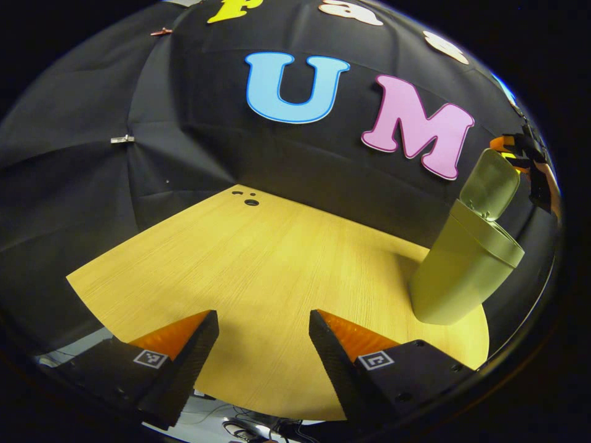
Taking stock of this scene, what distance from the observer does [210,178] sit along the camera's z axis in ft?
2.40

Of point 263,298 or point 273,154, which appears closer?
point 263,298

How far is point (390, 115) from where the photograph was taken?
472 mm

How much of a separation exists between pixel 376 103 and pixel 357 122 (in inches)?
4.06

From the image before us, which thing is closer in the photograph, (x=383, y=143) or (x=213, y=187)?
(x=383, y=143)

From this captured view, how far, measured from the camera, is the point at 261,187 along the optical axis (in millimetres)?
757

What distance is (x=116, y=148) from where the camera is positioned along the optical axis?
0.44m

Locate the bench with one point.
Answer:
[262, 264]

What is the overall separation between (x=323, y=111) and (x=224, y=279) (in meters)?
0.59

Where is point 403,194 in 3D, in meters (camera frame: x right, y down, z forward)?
(0.382, -0.109, 0.612)

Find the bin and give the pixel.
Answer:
(462,264)

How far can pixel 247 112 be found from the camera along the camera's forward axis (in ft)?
1.84

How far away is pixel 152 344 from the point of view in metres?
0.07

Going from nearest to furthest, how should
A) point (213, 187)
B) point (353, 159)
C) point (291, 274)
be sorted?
point (291, 274) → point (353, 159) → point (213, 187)

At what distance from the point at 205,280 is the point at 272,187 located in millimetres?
502

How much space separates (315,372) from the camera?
217mm

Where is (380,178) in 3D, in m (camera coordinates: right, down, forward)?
(0.289, -0.162, 0.610)

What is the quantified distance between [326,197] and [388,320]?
0.51 m

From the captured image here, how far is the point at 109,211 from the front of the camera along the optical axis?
0.49 meters
